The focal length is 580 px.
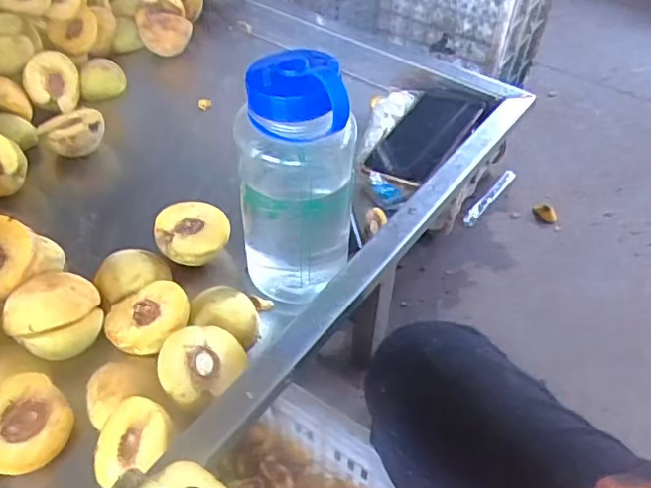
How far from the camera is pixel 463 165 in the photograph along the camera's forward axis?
569mm

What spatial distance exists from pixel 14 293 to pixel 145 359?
4.63 inches

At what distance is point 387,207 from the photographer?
60.2 cm

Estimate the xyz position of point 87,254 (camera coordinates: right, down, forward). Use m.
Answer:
(-0.227, 0.010, 0.558)

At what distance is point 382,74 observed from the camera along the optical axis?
0.749m

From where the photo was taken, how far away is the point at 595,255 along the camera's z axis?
1082 mm

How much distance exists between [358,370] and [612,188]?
2.268ft

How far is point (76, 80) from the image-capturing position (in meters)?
0.727

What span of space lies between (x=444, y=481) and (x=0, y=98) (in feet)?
1.974

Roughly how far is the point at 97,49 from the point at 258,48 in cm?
22.5

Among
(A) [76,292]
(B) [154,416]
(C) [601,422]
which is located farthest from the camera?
(C) [601,422]

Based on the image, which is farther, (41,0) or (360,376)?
(360,376)

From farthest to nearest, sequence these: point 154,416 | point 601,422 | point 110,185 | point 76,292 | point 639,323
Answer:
point 639,323
point 601,422
point 110,185
point 76,292
point 154,416

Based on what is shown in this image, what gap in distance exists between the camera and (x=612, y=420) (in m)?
0.881

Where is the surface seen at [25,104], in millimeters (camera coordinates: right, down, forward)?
(-343, -160, 668)

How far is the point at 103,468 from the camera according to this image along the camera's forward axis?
0.407 metres

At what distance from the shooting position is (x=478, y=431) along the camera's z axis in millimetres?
417

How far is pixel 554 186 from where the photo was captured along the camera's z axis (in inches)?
47.48

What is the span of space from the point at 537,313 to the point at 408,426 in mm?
631

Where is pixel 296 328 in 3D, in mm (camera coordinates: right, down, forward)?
(-23, 66, 452)

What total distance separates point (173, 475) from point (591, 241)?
3.322 feet

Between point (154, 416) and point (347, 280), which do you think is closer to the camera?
point (154, 416)
